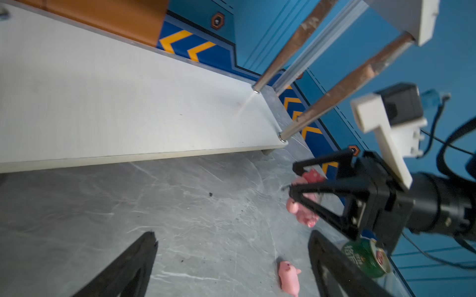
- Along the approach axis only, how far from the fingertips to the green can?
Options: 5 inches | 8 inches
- 5 inches
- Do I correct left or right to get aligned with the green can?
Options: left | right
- right
